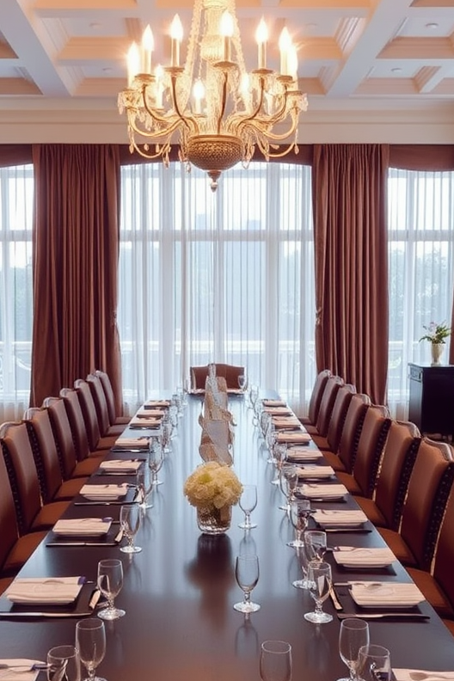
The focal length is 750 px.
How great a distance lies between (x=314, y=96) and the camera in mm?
7586

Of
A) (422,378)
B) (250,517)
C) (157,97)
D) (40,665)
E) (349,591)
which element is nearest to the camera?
(40,665)

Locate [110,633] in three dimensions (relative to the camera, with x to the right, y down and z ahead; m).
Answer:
(-0.27, 0.68, 1.70)

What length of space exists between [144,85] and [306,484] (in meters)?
1.96

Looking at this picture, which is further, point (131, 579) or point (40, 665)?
point (131, 579)

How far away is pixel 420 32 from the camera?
619cm

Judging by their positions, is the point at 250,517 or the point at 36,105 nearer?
the point at 250,517

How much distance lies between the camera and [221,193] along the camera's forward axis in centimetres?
804

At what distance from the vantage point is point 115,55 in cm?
642

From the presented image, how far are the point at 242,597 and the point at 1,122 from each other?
695 cm

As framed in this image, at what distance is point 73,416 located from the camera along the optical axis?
4.66 metres

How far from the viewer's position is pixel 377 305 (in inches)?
312

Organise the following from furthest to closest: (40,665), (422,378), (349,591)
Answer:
(422,378), (349,591), (40,665)

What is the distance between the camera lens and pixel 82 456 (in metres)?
4.78

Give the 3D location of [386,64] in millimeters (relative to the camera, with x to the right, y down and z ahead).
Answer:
(1367, -2356, 6646)

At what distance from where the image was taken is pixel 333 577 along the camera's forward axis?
6.81ft

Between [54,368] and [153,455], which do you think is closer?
[153,455]

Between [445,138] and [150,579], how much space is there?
6960mm

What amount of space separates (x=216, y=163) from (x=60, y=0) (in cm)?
259

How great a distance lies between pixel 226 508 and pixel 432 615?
30.2 inches

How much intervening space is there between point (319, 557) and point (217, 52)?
245 cm

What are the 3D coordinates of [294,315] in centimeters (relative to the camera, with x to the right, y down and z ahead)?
(72, -26, 812)

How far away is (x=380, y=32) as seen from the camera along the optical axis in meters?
5.60
